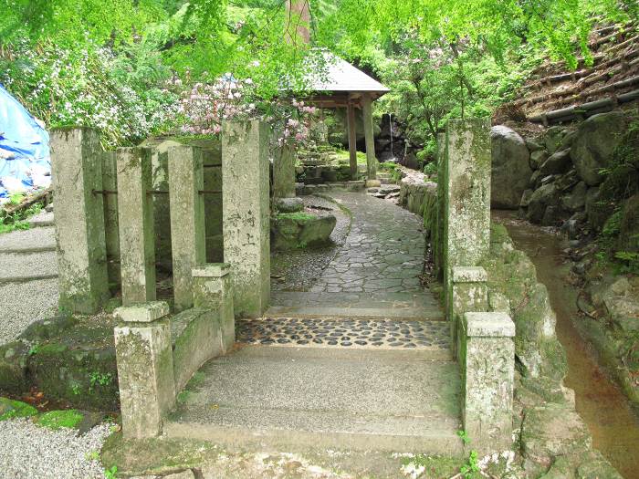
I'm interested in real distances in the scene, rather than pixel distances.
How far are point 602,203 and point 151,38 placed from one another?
35.4ft

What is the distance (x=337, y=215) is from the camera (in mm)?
13164

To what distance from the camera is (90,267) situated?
541 centimetres

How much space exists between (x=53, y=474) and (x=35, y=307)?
3.22 meters

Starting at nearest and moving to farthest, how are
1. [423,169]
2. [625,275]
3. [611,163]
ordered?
[625,275]
[611,163]
[423,169]

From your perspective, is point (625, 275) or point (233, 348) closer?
point (233, 348)

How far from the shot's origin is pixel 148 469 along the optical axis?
334 cm

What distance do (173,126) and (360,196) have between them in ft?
21.0

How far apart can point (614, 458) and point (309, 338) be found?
10.8 ft

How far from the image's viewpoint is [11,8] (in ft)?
16.2

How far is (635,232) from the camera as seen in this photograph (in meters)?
8.30

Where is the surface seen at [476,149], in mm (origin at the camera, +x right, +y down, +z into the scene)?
(1562, -896, 4863)

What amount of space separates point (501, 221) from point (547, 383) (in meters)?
9.81

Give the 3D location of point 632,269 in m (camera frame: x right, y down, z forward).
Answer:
(5.16, 0.50, 8.09)

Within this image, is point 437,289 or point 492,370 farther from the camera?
point 437,289

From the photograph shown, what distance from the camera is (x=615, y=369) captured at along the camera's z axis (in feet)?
22.1

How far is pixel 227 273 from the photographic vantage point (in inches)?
191

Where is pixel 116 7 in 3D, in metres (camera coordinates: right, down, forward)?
(-2.49, -2.85, 6.02)

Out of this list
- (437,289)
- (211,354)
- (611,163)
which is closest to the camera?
(211,354)

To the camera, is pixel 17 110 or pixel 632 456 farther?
pixel 17 110

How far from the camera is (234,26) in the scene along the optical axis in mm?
9383

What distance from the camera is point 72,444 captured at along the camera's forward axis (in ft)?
11.9

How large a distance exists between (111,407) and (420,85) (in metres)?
14.8
